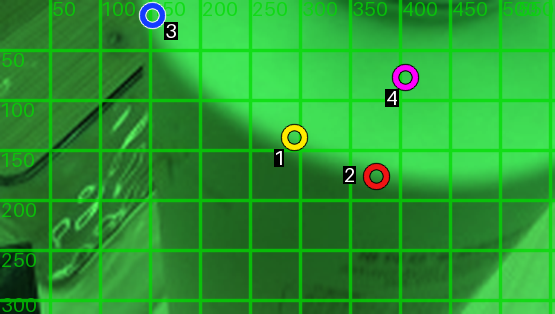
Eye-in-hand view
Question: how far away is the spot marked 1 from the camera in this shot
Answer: Around 9 centimeters

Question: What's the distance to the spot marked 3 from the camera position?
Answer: Around 10 centimeters

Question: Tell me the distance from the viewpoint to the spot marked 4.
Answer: Around 9 centimeters

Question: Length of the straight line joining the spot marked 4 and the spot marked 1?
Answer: Around 2 centimeters

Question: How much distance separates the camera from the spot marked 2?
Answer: Around 9 centimeters

